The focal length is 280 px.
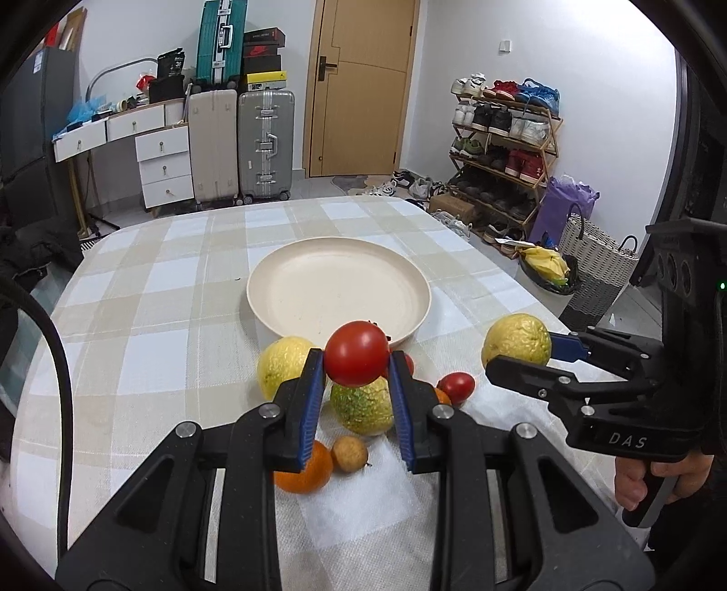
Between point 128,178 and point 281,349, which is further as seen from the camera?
point 128,178

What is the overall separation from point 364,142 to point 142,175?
1.824m

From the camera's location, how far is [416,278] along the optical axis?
0.328 m

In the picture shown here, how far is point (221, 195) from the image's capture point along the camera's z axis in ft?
5.150

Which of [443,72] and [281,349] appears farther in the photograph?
[443,72]

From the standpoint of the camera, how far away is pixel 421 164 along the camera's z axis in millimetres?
2329

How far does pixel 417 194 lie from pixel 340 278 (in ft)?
6.100

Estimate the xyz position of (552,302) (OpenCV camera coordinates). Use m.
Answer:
(0.626, 0.055, 0.730)

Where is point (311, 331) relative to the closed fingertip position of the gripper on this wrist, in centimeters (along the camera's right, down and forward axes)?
(-4.3, 1.1, 13.8)

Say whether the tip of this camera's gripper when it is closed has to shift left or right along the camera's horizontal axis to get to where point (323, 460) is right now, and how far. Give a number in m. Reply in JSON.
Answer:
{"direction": "left", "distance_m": 0.020}

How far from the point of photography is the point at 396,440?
18.8 centimetres

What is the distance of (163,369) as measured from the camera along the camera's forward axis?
0.675 feet

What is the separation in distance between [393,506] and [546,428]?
0.524 feet

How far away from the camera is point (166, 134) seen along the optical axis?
116.5cm

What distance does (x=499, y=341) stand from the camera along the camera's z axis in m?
0.151

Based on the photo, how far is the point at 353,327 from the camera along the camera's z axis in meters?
0.118

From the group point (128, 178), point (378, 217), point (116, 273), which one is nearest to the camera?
point (116, 273)

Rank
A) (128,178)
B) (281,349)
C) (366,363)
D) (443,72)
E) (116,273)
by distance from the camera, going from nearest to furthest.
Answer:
(366,363) < (281,349) < (116,273) < (128,178) < (443,72)

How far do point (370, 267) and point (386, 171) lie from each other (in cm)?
245.0

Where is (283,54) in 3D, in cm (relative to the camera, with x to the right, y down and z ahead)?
(-54.8, -173.4, 152.1)

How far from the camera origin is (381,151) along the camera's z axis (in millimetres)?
2389

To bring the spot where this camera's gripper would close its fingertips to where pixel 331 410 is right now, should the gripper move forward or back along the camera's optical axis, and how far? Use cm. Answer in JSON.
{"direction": "forward", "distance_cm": 7.5}

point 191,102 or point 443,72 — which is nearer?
point 191,102

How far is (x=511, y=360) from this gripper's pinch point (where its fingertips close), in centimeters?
8.8

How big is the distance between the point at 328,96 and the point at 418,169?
1047mm

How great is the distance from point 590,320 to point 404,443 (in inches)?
46.73

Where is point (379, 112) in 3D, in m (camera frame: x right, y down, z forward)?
(0.203, -1.533, 2.145)
